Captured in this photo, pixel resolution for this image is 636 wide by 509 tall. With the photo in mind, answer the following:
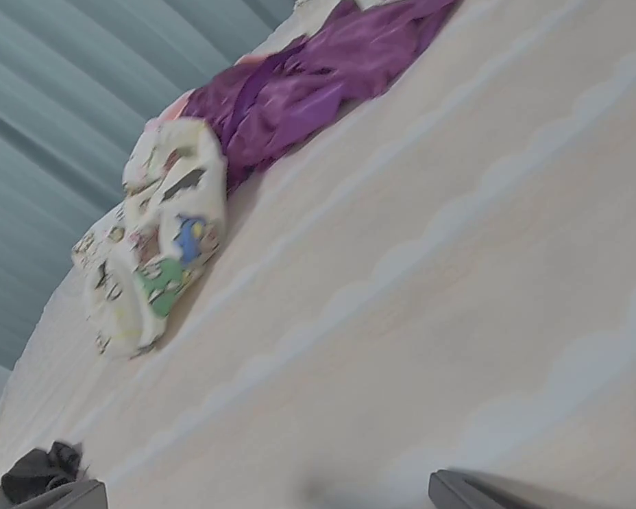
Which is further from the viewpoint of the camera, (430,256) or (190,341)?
(190,341)

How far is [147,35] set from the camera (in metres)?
1.220

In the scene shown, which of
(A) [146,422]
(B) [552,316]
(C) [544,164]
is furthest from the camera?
(A) [146,422]

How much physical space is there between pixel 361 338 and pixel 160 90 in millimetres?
1562

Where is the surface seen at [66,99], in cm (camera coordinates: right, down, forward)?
(-103.7, -70.7, 124.3)

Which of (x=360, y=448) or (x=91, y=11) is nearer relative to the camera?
(x=360, y=448)

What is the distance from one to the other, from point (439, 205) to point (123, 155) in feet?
5.370

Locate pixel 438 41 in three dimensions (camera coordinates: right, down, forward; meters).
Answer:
(0.096, -0.163, 0.255)

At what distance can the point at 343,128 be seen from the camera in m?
0.268

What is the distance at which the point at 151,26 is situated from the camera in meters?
1.208

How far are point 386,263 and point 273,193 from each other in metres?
0.150

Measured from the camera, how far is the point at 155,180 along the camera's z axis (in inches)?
14.78

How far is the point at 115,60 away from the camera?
1233mm

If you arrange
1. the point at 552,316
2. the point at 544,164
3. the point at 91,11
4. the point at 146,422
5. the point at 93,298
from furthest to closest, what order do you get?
the point at 91,11, the point at 93,298, the point at 146,422, the point at 544,164, the point at 552,316

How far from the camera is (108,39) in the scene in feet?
3.873

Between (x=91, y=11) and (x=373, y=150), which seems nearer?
(x=373, y=150)

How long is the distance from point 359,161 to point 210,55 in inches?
55.74

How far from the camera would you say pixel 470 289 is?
0.121 meters

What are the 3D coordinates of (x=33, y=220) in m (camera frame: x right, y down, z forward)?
(-1.435, -0.222, 1.477)

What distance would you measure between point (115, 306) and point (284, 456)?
0.599ft

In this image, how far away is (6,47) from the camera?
1044mm

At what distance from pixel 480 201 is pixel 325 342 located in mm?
86

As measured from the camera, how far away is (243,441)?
5.54 inches
